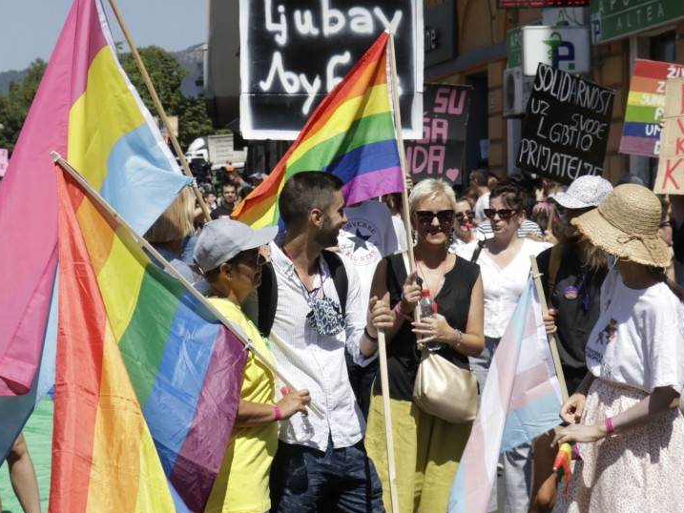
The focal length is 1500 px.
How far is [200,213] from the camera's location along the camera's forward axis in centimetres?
1114

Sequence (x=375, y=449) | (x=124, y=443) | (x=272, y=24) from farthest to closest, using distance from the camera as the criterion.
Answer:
1. (x=272, y=24)
2. (x=375, y=449)
3. (x=124, y=443)

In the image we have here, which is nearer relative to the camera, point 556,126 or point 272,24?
point 272,24

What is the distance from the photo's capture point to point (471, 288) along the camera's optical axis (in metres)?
6.17

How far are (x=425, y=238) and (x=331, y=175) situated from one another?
0.73m

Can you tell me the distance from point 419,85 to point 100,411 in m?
4.20

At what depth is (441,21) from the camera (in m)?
26.0

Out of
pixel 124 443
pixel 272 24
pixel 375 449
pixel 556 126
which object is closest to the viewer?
pixel 124 443

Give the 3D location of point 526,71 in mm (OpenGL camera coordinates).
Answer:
(2227, 2245, -18102)

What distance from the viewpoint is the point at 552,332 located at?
232 inches

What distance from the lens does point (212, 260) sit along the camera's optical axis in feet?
16.0

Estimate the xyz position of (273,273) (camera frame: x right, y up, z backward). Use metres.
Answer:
(-0.25, -0.06, -5.38)

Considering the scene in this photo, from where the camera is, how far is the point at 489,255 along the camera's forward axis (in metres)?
8.78

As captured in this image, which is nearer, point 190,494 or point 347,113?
point 190,494

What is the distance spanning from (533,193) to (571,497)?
882 cm

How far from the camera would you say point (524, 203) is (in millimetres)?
8907

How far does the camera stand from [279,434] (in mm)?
5406

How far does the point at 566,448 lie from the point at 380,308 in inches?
35.4

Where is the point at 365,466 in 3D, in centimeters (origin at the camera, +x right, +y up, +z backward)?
(9, -78, -554)

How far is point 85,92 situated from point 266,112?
8.20 feet

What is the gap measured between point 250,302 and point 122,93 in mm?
1440

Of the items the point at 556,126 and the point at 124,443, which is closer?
the point at 124,443

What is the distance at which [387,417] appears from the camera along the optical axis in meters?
5.35
